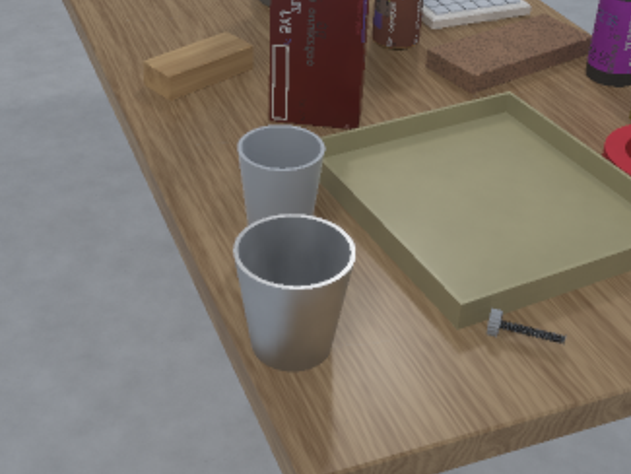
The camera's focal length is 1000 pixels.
Camera distance of the tray at (498, 206), in inches? Reply in plain English.
Somewhere near 33.6 in.
Could you estimate how far the cup at (280, 185) is from the camera, in inches? Reply in plain English.
Roughly 29.0 in.
Now find how far the cup at (280, 185) is from the tray at (498, 206). Measure in inches. Reply in plain English.
I'd say 8.5 in.
